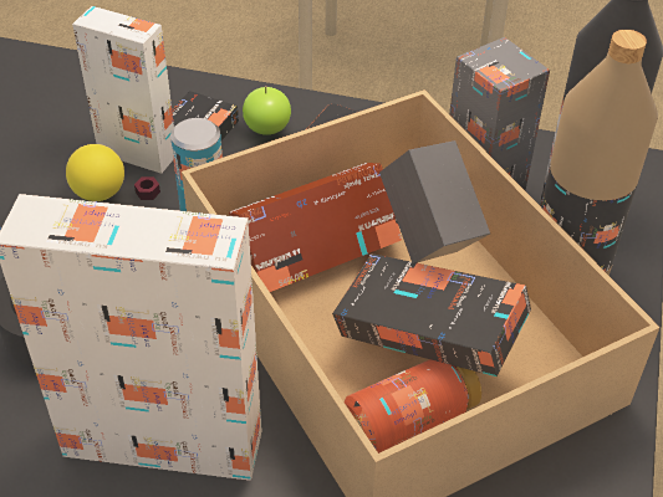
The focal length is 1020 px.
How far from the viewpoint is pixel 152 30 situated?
112.5cm

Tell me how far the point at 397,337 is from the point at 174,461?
0.239m

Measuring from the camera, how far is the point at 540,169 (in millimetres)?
1260

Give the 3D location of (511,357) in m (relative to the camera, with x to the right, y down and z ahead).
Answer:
(0.186, 0.112, 1.052)

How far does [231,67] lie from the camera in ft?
7.931

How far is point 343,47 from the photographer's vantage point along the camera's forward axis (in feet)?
8.134

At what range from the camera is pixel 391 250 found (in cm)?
115.6

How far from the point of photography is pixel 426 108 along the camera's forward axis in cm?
117.2

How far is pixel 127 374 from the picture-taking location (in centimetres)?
85.4

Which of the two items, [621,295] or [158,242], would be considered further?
[621,295]

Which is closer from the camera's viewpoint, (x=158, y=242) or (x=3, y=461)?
(x=158, y=242)

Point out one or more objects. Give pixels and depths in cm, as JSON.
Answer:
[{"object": "ball", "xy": [95, 172], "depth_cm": 116.3}, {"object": "jar", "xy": [413, 401], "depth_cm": 94.2}, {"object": "nut", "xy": [144, 190], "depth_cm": 120.4}, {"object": "box", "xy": [433, 201], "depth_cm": 98.0}]

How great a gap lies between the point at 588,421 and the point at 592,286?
0.433 ft

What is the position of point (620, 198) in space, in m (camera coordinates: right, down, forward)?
(0.282, -0.049, 0.998)

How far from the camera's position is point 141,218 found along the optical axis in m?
0.777

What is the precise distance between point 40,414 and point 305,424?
0.261 metres

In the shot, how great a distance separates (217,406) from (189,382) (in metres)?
0.038
